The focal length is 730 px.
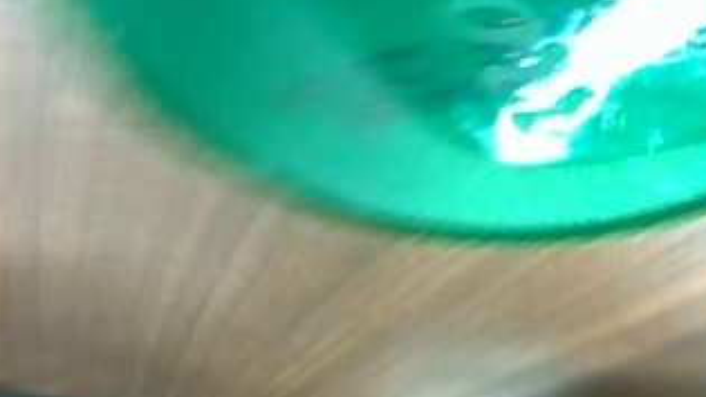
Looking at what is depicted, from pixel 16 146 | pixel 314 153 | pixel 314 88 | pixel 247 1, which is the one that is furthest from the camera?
pixel 16 146

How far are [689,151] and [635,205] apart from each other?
28 millimetres

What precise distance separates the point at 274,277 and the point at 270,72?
0.12 m

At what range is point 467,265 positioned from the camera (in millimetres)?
257

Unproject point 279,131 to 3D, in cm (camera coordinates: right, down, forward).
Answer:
(-2.0, -1.9, 21.0)

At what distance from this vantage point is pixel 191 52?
0.624 ft

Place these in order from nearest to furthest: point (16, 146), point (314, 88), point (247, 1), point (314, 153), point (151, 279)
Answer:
point (247, 1)
point (314, 88)
point (314, 153)
point (16, 146)
point (151, 279)

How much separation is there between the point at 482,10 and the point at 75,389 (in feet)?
1.26

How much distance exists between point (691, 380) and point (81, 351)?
0.31 meters

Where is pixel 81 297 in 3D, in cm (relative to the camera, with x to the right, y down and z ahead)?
(-11.7, 4.4, 33.2)

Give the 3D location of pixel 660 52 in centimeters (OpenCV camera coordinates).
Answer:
(7.1, -3.4, 16.2)

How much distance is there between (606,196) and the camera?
8.25 inches

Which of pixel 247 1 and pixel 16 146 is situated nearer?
pixel 247 1

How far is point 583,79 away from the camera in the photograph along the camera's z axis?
17.3 cm

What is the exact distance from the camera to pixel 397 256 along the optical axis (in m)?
0.26

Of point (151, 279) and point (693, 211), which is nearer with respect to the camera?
point (693, 211)

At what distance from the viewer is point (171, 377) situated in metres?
0.41

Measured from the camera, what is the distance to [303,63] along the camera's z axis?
0.19 m

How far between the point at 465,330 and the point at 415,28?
0.553 feet

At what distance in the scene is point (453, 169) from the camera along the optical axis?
0.694 feet

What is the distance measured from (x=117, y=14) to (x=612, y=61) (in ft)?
0.39

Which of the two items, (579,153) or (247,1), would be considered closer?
(247,1)

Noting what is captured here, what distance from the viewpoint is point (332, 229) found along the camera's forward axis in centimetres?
25.0
